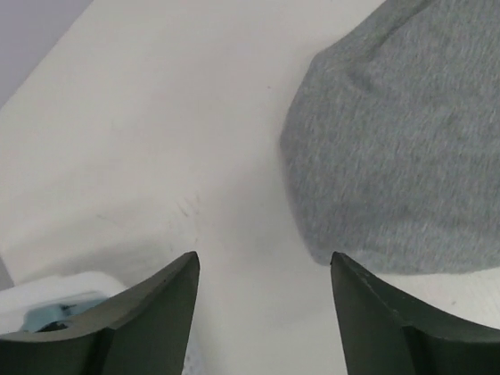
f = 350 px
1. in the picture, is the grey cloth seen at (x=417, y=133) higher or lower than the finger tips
Higher.
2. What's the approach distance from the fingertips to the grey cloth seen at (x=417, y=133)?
Roughly 5 inches.
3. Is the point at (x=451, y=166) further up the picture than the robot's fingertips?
Yes.
